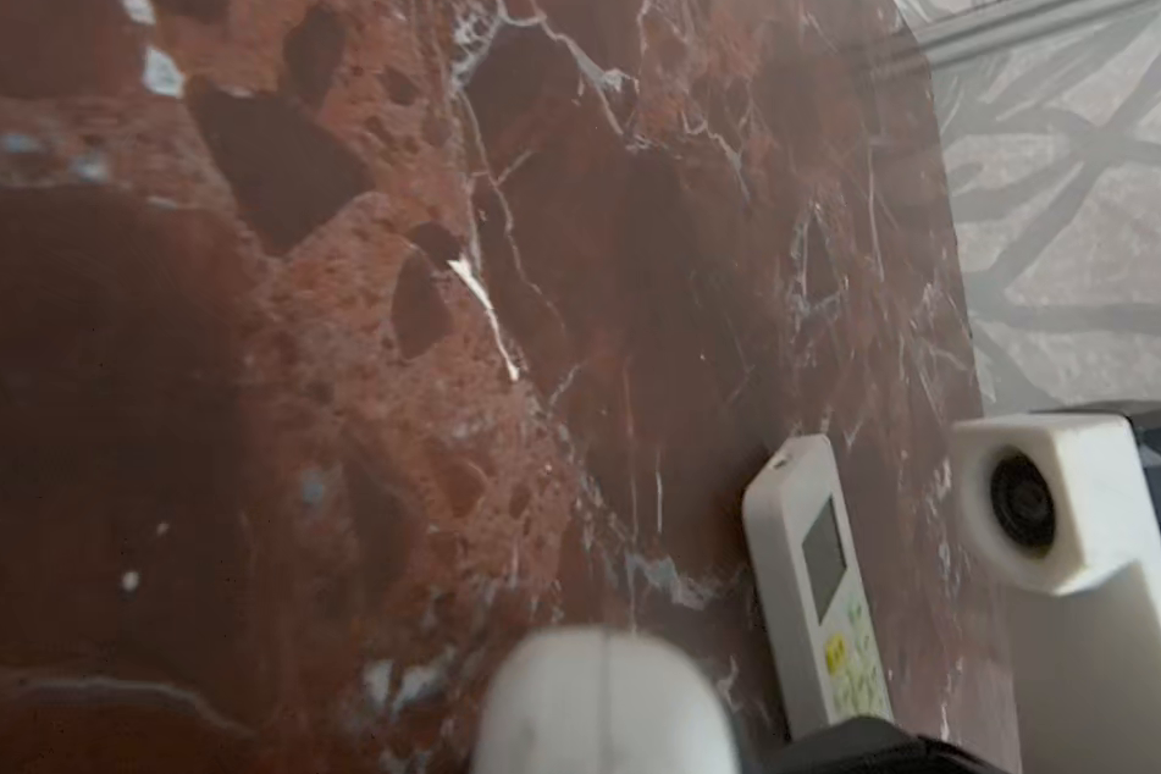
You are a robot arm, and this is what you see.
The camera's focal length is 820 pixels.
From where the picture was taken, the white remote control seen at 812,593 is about 23.8 centimeters away.
